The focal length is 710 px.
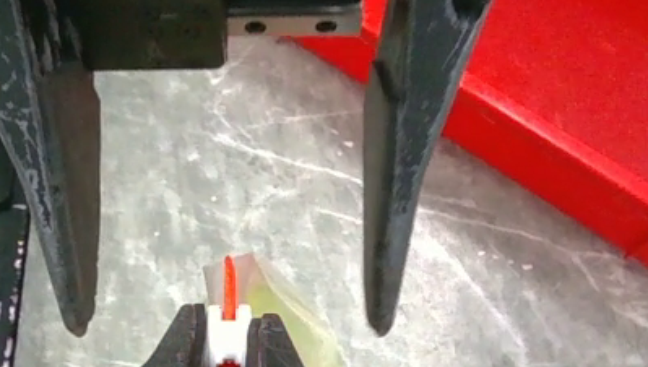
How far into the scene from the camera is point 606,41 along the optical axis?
0.568 metres

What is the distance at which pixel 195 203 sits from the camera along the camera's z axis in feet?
1.510

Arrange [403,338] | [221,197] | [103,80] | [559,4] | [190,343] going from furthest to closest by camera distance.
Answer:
[559,4]
[103,80]
[221,197]
[403,338]
[190,343]

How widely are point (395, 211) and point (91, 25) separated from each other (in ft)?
0.305

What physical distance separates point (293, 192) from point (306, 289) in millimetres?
69

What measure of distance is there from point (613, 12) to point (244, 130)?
31.0 cm

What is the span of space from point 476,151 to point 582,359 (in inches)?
5.98

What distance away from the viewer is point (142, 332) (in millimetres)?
415

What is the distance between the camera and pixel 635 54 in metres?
0.565

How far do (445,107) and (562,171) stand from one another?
32.2 centimetres

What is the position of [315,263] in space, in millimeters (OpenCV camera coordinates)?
(-6, 52, 451)

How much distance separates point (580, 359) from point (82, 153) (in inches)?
14.64

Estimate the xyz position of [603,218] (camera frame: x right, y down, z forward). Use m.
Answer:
(0.178, 0.023, 0.467)

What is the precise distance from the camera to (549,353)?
0.445 meters

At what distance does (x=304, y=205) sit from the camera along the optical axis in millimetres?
470

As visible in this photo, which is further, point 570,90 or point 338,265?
point 570,90

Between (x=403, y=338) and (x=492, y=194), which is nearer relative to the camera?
(x=403, y=338)

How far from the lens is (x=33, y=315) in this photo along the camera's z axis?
1.346 ft

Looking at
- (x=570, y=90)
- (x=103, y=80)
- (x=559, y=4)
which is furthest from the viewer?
(x=559, y=4)

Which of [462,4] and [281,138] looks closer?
[462,4]

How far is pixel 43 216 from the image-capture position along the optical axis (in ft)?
0.502

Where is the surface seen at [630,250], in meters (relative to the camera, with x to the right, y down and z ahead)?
(0.199, 0.045, 0.475)

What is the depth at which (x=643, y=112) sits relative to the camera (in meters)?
0.539
